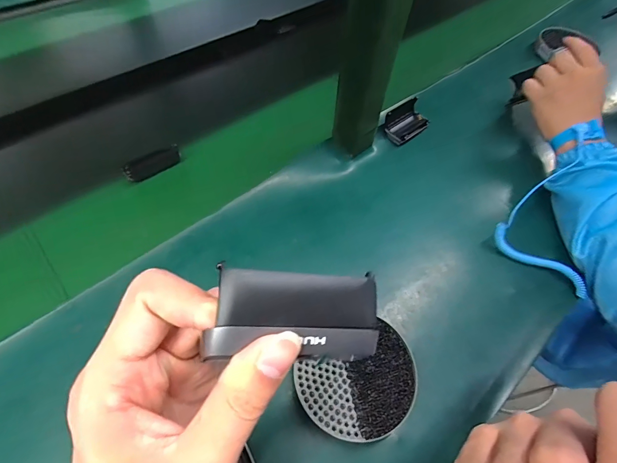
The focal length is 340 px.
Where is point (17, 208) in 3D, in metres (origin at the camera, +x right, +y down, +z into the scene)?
(-0.528, -0.042, 0.624)

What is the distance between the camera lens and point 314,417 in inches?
12.12

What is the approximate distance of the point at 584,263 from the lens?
0.405 metres

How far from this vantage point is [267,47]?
720mm

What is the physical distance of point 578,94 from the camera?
450 mm

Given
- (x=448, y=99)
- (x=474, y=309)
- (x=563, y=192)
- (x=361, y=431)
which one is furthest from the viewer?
(x=448, y=99)

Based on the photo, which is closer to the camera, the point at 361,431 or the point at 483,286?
the point at 361,431

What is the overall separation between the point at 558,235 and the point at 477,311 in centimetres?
17.1

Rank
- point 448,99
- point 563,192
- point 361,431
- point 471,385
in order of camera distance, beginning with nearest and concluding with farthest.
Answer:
point 361,431 < point 471,385 < point 563,192 < point 448,99

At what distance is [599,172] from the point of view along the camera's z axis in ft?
1.358

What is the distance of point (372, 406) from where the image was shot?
1.023 feet

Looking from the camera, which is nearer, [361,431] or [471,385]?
[361,431]

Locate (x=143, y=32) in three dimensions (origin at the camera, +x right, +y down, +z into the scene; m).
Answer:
(-0.432, -0.522, 0.901)

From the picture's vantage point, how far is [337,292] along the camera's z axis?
145 millimetres

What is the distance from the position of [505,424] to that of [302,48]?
75.0 centimetres

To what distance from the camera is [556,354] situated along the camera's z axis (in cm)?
61.8

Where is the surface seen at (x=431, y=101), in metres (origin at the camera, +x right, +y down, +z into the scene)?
(0.199, -0.210, 0.556)

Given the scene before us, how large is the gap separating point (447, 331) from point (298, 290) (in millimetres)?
291

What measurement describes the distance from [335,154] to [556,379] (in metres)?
0.702

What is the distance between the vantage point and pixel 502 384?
342mm

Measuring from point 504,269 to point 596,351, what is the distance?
0.309 m

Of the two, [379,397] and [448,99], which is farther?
[448,99]

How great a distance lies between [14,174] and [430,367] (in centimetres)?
72.7
